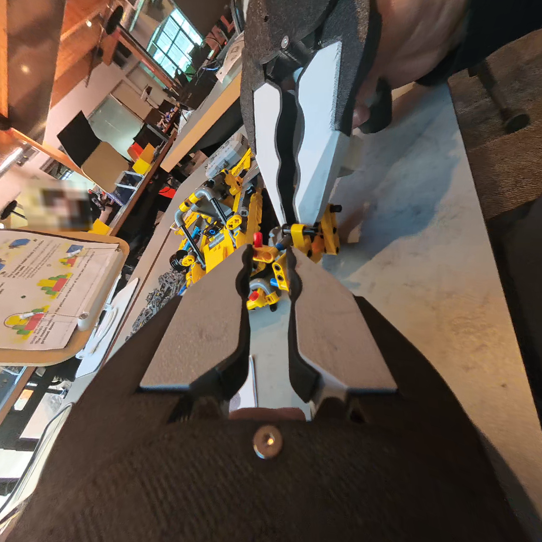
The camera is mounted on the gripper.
The scene depth at point [3, 124] is 491 centimeters.
The scene depth at point [494, 338] is 11 centimeters.
The scene depth at point [102, 144] is 177 centimeters.
The scene depth at point [256, 257] is 15 centimeters.
The scene depth at point [224, 183] is 25 centimeters.
The scene depth at point [285, 45] is 14 centimeters.
